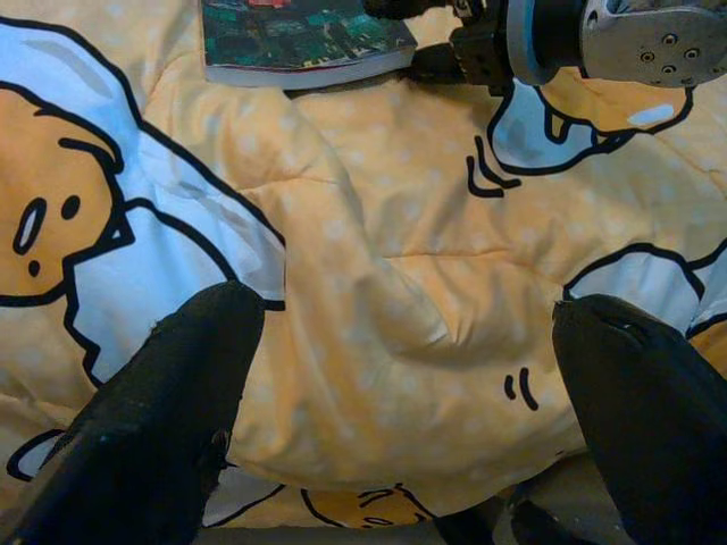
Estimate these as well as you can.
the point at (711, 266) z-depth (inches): 11.8
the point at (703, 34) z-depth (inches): 7.5
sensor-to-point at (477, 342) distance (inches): 10.0
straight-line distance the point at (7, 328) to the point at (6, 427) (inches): 3.0
